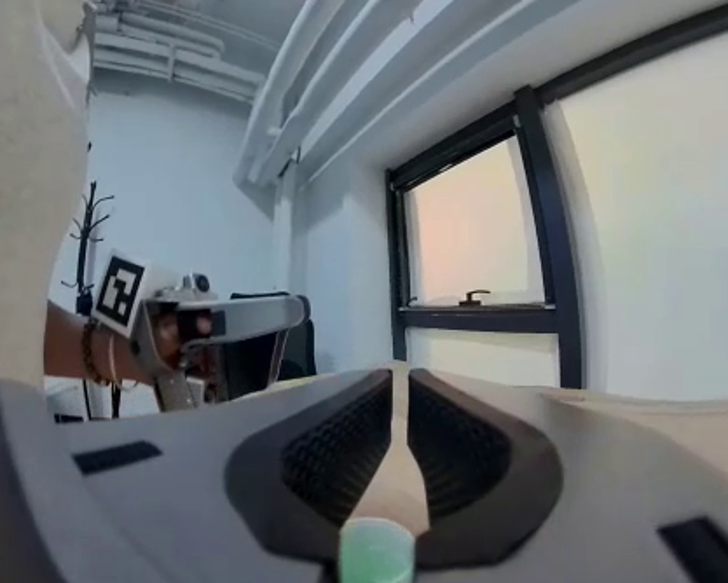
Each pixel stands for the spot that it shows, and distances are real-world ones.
Operator: What's the straight distance from the spot at pixel (419, 18) over to the spot at pixel (231, 53)? Answer in a sentence.
Robot: The distance separating the spot at pixel (419, 18) and the spot at pixel (231, 53) is roughly 2.10 meters.
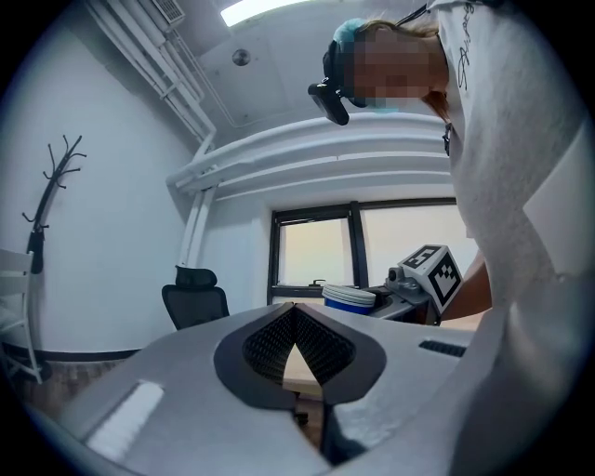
Operator: What's the straight distance from the spot at pixel (315, 254) over to the spot at pixel (350, 218)? Answer in a sentence.
Robot: The distance separating the spot at pixel (315, 254) and the spot at pixel (350, 218) is roughly 0.52 meters.
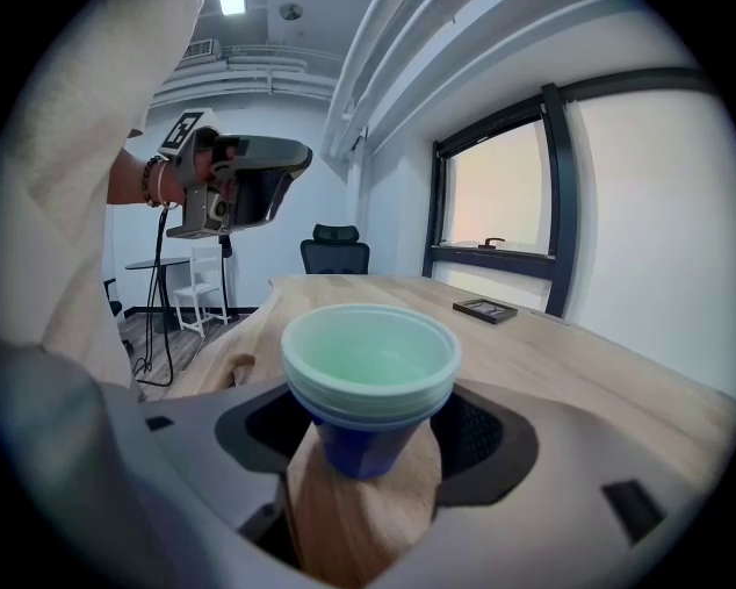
Operator: What's the straight distance from the spot at pixel (311, 401) over to the spot at pixel (503, 252)? Answer in a sentence.
Robot: The distance separating the spot at pixel (311, 401) and the spot at pixel (503, 252) is roughly 1.04 meters.
